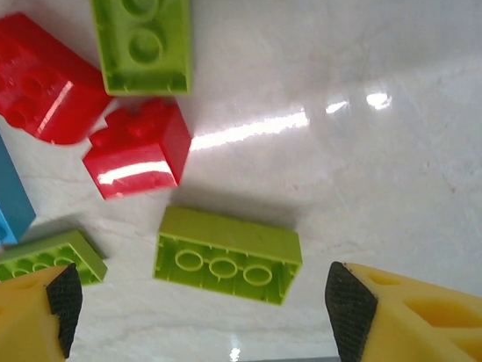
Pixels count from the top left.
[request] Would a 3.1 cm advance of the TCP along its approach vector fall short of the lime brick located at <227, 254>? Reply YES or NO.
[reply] YES.
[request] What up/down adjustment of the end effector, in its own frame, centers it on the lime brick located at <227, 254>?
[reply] 3.9 cm down.
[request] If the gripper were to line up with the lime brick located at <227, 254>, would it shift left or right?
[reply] Right!
